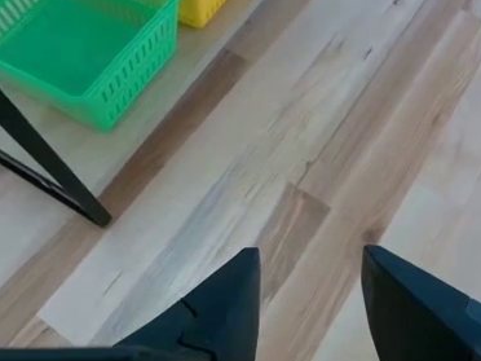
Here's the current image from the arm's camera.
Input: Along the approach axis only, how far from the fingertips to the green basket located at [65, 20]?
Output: 28.4 cm
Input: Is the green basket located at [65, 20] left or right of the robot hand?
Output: left
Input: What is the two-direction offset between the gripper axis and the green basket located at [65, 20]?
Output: 18.7 cm left, then 7.3 cm up
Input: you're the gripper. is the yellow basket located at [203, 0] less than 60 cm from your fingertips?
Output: yep
